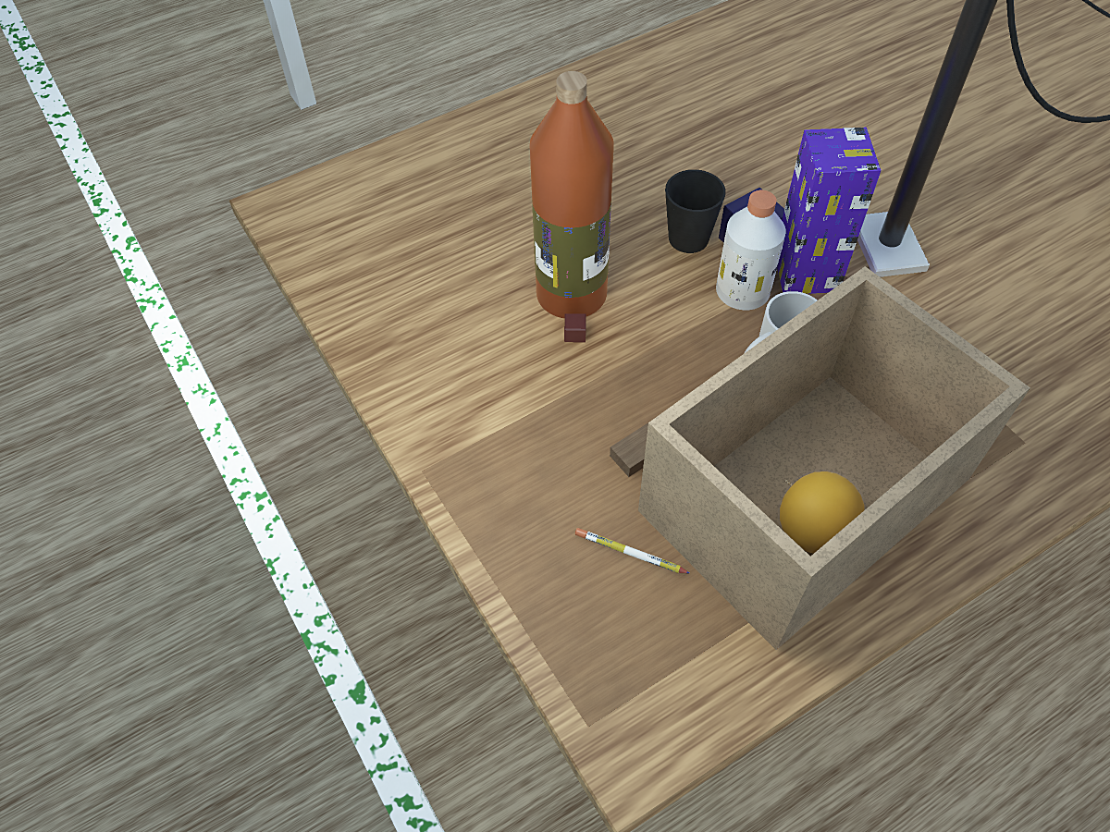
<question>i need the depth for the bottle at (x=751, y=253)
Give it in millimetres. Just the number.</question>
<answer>1113</answer>
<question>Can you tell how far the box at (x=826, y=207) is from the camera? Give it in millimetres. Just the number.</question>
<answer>1085</answer>
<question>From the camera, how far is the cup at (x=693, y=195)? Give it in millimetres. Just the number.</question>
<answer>1239</answer>
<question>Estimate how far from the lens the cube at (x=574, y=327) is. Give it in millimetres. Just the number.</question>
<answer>1150</answer>
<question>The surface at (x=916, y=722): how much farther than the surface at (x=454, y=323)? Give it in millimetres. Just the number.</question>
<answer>374</answer>
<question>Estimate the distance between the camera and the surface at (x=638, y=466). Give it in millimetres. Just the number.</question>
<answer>1060</answer>
